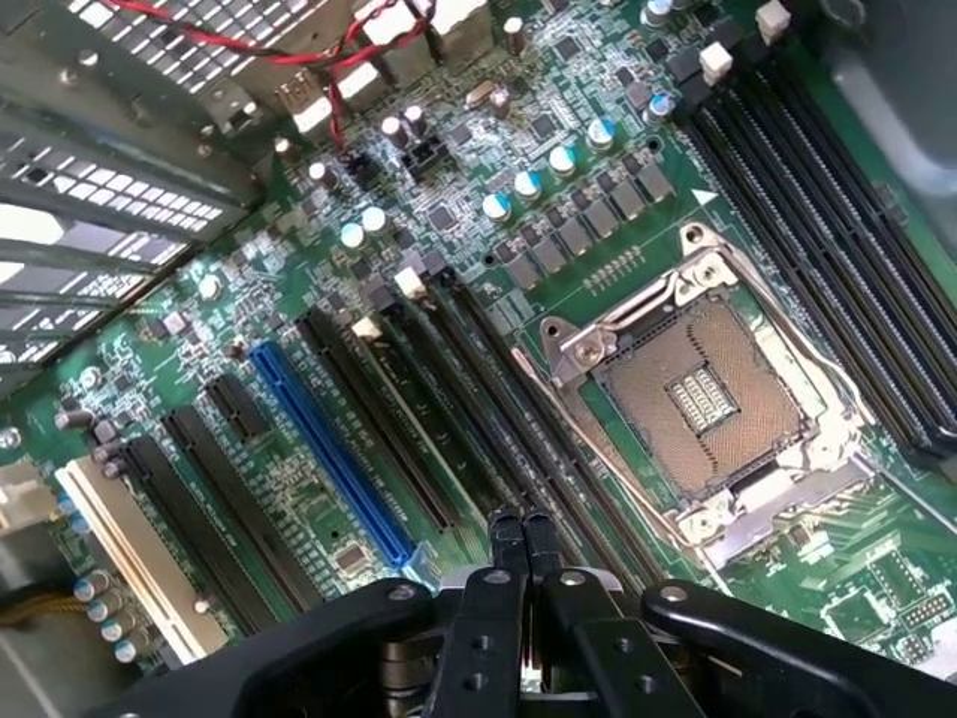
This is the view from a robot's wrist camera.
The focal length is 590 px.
Operator: Set the gripper width for the CPU socket at (x=703, y=397): how wide is it, in mm? Tell me briefly.
Robot: Approximately 77 millimeters.
